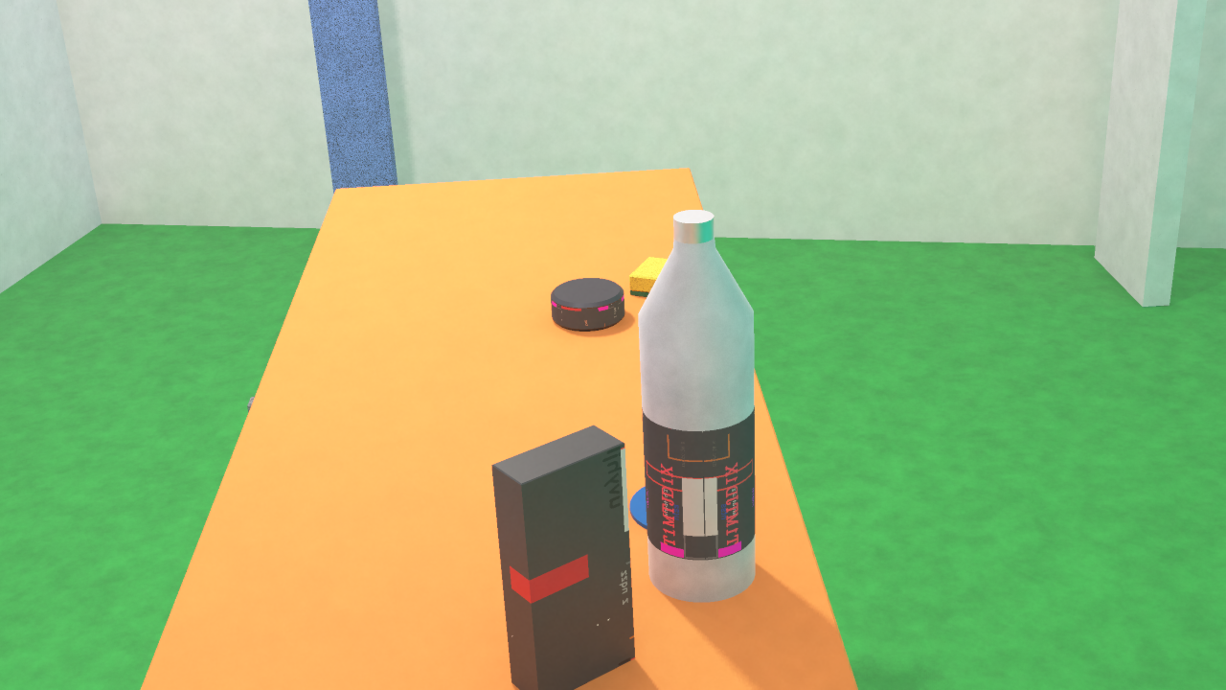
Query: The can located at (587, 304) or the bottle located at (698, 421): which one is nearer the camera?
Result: the bottle
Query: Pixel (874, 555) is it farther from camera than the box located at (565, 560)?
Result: yes
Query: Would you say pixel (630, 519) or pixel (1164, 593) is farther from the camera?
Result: pixel (1164, 593)
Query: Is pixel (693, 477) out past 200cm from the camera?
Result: no
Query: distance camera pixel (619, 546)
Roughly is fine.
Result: 105cm
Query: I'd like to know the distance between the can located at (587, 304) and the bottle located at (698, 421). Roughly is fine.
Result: 56cm
